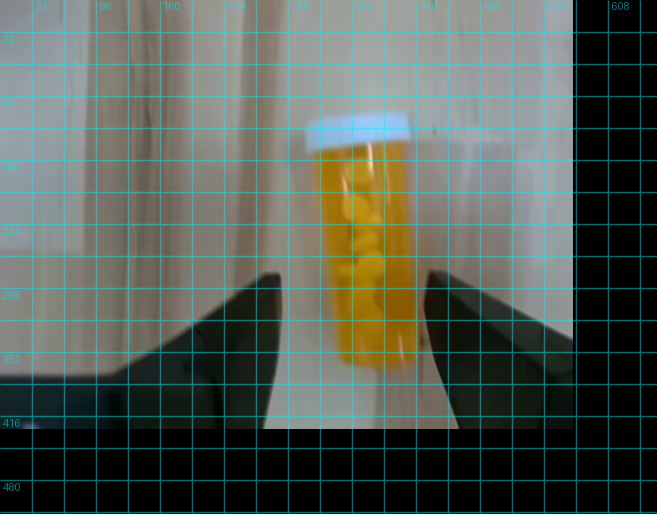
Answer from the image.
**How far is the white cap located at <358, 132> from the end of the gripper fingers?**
4.1 centimetres

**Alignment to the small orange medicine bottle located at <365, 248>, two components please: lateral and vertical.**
right: 0.2 centimetres, then up: 1.0 centimetres

